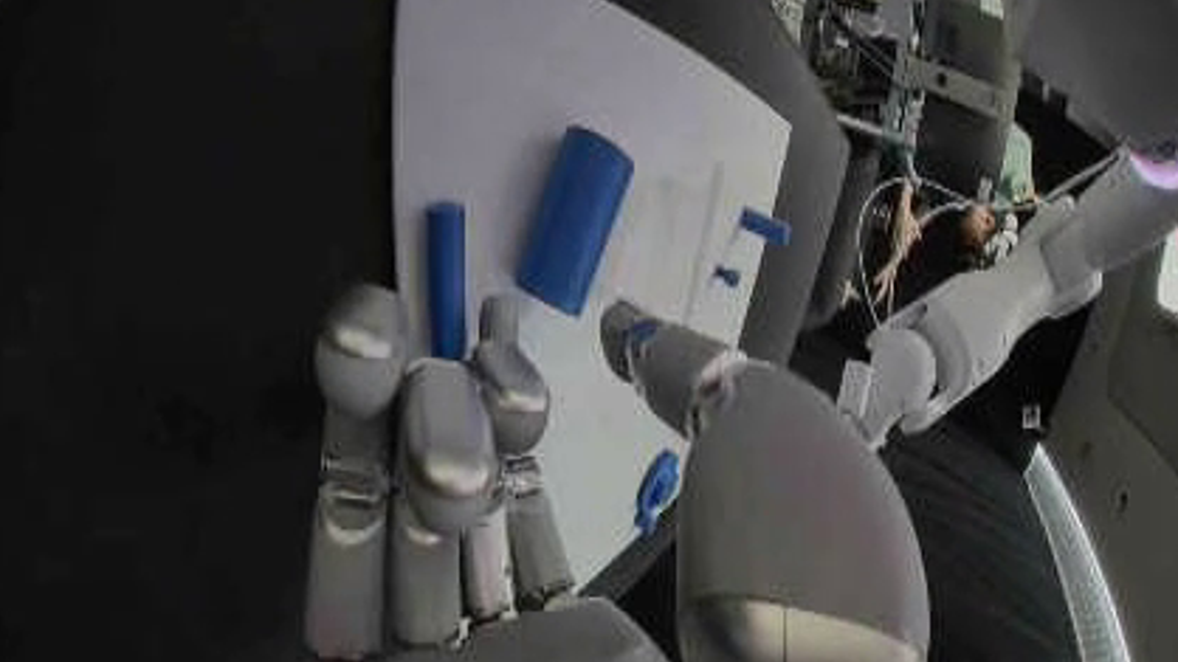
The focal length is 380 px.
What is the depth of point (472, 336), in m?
0.160
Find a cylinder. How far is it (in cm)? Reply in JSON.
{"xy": [579, 215], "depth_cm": 14.9}
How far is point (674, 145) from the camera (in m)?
0.209
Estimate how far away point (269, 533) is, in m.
0.125
